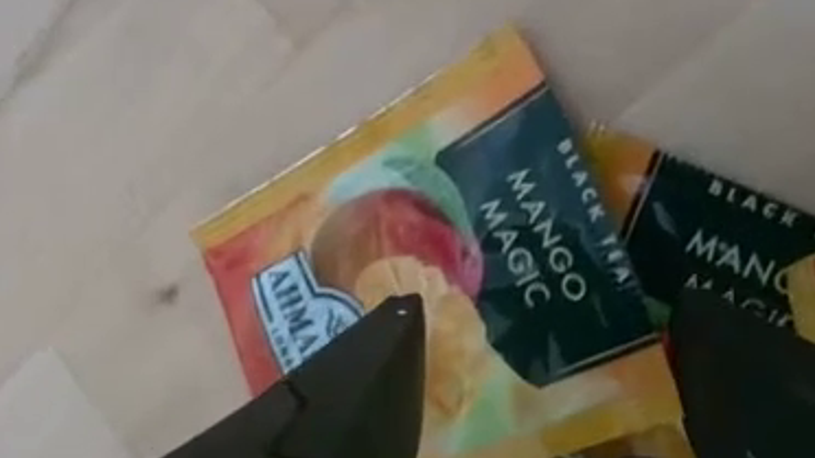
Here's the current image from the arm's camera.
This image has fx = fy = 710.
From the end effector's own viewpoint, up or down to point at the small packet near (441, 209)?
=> up
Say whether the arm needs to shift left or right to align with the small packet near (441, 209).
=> left
